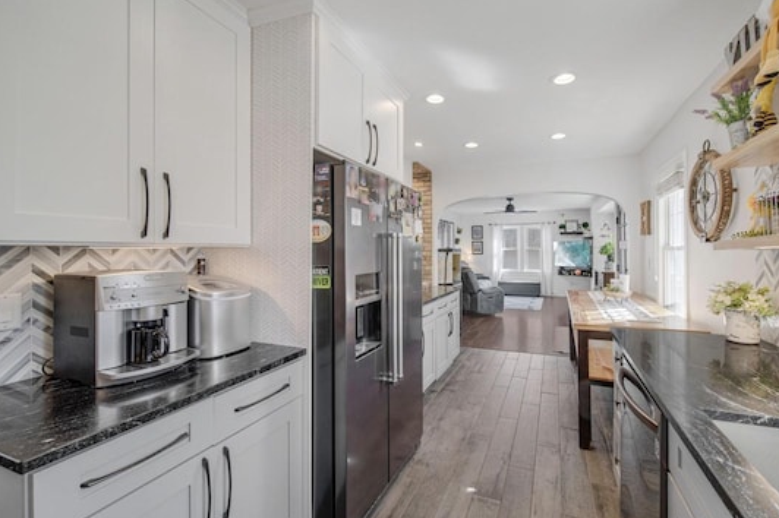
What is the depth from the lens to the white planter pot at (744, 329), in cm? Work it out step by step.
Opposite edges: (724, 327), (760, 327)
Physical size across the line of sight ≈ 17.3 cm
Size in the image = 760 - 724 = 36 px
Focal length ≈ 360 px
Distance = focal length × physical size / size in the image = 360 × 17.3 / 36 = 173.0 cm
